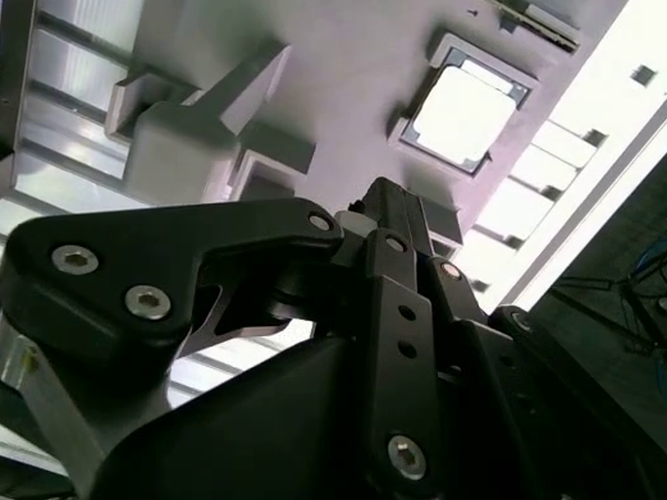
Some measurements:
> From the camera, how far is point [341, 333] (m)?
0.103 m
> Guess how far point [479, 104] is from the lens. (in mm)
256 mm
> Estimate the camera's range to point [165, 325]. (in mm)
74 mm
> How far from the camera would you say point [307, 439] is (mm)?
70 mm
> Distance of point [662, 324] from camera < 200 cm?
yes
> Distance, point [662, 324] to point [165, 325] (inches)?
47.3 in
